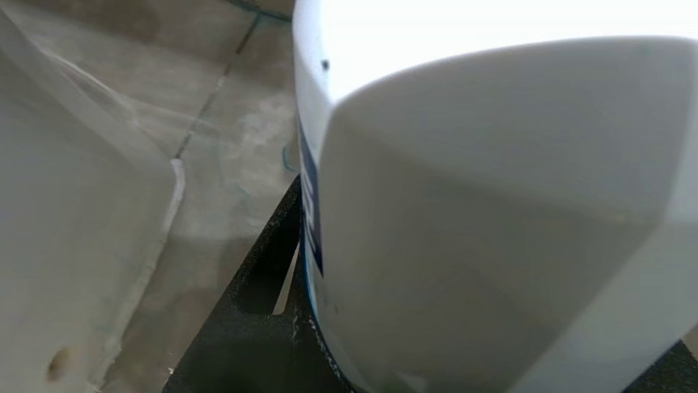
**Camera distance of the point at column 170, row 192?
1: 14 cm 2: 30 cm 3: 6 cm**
2: 30 cm

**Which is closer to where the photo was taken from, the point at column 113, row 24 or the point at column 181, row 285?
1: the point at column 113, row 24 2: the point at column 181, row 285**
2: the point at column 181, row 285

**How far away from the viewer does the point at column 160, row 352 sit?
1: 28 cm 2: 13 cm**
1: 28 cm

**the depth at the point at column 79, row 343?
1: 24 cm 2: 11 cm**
1: 24 cm

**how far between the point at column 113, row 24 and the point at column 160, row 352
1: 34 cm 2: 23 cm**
2: 23 cm

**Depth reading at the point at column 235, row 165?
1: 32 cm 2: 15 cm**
1: 32 cm

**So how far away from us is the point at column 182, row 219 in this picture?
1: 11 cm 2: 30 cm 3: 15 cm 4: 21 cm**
2: 30 cm

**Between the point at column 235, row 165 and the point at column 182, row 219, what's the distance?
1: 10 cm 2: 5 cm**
2: 5 cm

